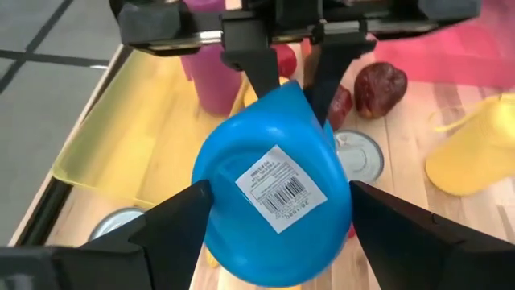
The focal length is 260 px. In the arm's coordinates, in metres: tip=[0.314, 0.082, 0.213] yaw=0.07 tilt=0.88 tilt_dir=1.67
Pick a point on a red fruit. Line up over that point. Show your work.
Red fruit: at (342, 104)
Spot straight below the gripper: (283, 192)
Error right in the image ≈ 0.093 m
Error up in the image ≈ 0.183 m
Image right, in the arm's axes = (cos(yaw), sin(yaw)) = (cos(0.07), sin(0.07)) = (0.998, 0.070)
Image up, in the arm's axes = (-sin(yaw), cos(yaw)) = (-0.070, 0.998)
Move = error right * image right + error up * image up = 0.093 * (0.998, 0.070) + 0.183 * (-0.070, 0.998) = (0.080, 0.189) m
Target = tip + move = (0.314, 0.082) + (0.080, 0.189) = (0.394, 0.271) m
Length of the move = sqrt(0.080^2 + 0.189^2) = 0.205 m
Lined up before the move (within 0.02 m)? 0.205 >= 0.02, so no
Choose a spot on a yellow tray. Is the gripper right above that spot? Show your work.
Yellow tray: at (127, 157)
Spot straight below the gripper: (283, 192)
Error right in the image ≈ -0.200 m
Error up in the image ≈ 0.129 m
Image right, in the arm's axes = (cos(yaw), sin(yaw)) = (cos(0.07), sin(0.07)) = (0.998, 0.070)
Image up, in the arm's axes = (-sin(yaw), cos(yaw)) = (-0.070, 0.998)
Move = error right * image right + error up * image up = -0.200 * (0.998, 0.070) + 0.129 * (-0.070, 0.998) = (-0.209, 0.115) m
Target = tip + move = (0.314, 0.082) + (-0.209, 0.115) = (0.105, 0.197) m
Length of the move = sqrt((-0.209)^2 + 0.115^2) = 0.239 m
Lined up (within 0.02 m)? 0.239 >= 0.02, so no
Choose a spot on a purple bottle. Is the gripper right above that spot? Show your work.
Purple bottle: at (217, 80)
Spot straight below the gripper: (283, 192)
Error right in the image ≈ -0.071 m
Error up in the image ≈ 0.209 m
Image right, in the arm's axes = (cos(yaw), sin(yaw)) = (cos(0.07), sin(0.07)) = (0.998, 0.070)
Image up, in the arm's axes = (-sin(yaw), cos(yaw)) = (-0.070, 0.998)
Move = error right * image right + error up * image up = -0.071 * (0.998, 0.070) + 0.209 * (-0.070, 0.998) = (-0.085, 0.204) m
Target = tip + move = (0.314, 0.082) + (-0.085, 0.204) = (0.229, 0.286) m
Length of the move = sqrt((-0.085)^2 + 0.204^2) = 0.221 m
Lined up (within 0.02 m)? 0.221 >= 0.02, so no
